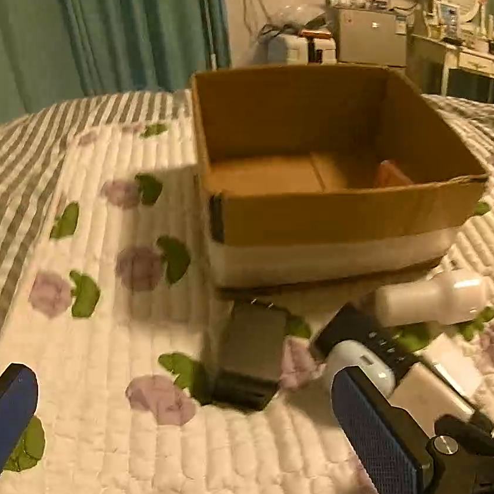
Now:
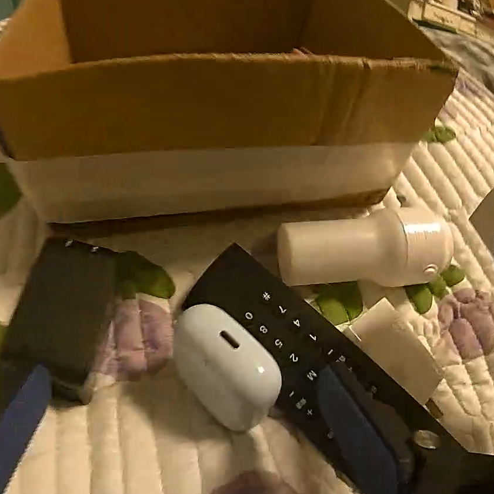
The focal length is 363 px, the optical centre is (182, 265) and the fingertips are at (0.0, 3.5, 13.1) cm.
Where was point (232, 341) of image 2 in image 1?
[368, 361]
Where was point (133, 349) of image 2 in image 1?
[288, 372]
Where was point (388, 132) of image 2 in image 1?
[446, 222]
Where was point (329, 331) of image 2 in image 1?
[411, 356]
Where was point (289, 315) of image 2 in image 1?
[386, 346]
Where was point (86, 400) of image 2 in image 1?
[262, 407]
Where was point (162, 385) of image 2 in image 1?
[312, 394]
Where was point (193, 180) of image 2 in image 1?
[329, 260]
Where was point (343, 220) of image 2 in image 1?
[416, 281]
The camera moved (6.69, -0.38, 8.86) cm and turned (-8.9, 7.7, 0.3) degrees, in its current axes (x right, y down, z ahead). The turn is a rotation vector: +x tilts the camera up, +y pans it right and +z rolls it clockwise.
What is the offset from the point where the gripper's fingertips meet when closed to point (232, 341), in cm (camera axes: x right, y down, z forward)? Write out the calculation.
In image 1: (368, 361)
Lens distortion: too large to triangulate
Depth ~ 12.3 cm
Right of the camera = (x - centre x) * depth / focal length = (232 - 182) * 12.3 / 363 = 1.7 cm
Down from the camera = (y - centre y) * depth / focal length = (341 - 265) * 12.3 / 363 = 2.6 cm
Offset = (right, down, depth) - fingertips = (1.7, 2.6, 12.3) - (0.0, 3.5, 13.1) = (1.7, -0.9, -0.8) cm
Would closing now pinch that exact spot? maybe
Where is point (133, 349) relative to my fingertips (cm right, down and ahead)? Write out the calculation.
In image 1: (288, 372)
Lens distortion: too large to triangulate
Depth ~ 16.8 cm
Right of the camera ~ -2.4 cm
Down from the camera ~ 4.0 cm
Offset = (right, down, depth) - fingertips = (-2.4, 4.0, 16.8) - (0.0, 3.5, 13.1) = (-2.4, 0.5, 3.7) cm
Would closing now pinch that exact spot? no
